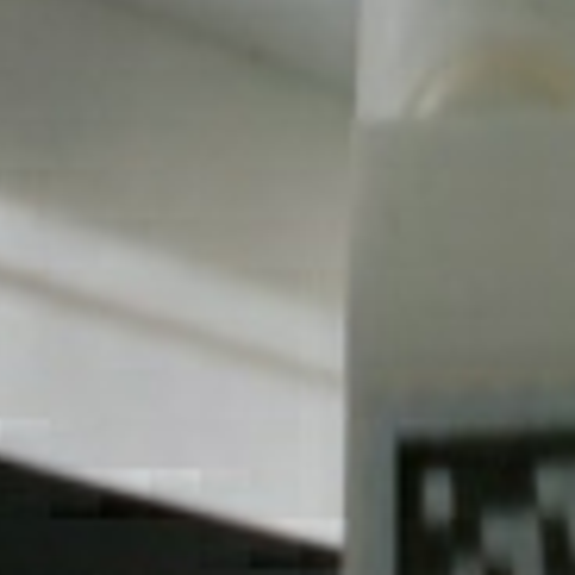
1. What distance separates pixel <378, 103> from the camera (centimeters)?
I'd say 11.3 cm.
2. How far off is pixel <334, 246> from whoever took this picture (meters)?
The depth is 0.134 m.
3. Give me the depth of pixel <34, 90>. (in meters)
It's 0.134 m away.
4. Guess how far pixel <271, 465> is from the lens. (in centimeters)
Pixel <271, 465> sits about 14.4 cm away.
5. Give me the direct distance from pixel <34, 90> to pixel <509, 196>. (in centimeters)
6.8 cm
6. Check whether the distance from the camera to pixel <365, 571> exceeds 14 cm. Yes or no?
No
